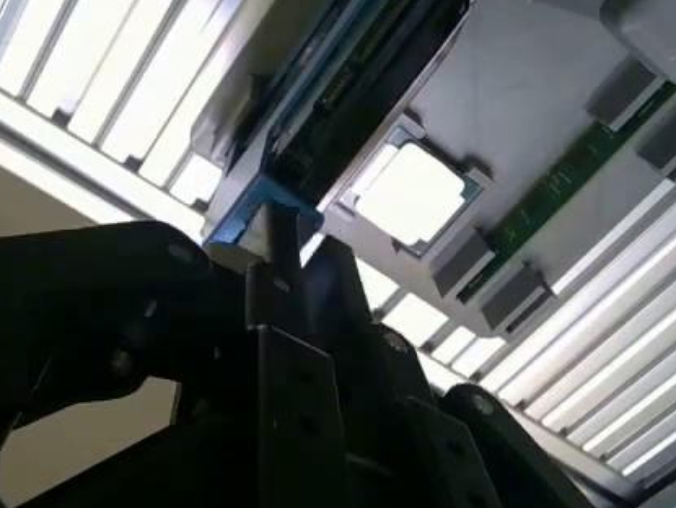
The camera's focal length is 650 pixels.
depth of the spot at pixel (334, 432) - 0.085 meters
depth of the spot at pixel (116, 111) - 0.302 meters
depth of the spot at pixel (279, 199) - 0.159 meters
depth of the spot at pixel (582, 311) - 0.383 meters
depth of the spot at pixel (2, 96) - 0.294 meters
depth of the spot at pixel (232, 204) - 0.165 meters
